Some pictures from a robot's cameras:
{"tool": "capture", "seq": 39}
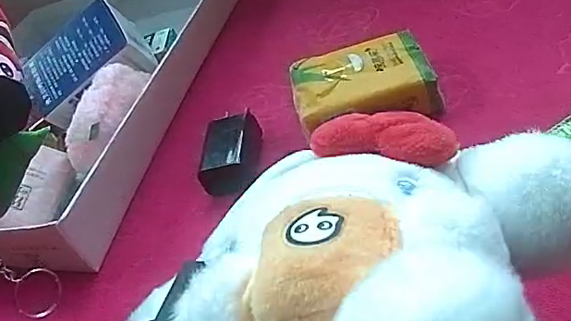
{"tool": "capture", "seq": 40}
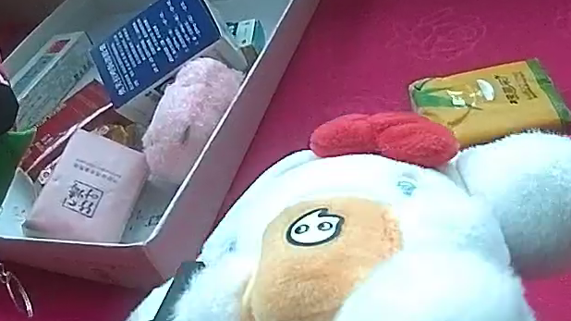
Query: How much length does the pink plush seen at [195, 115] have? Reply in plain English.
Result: It comes to about 0.076 meters.
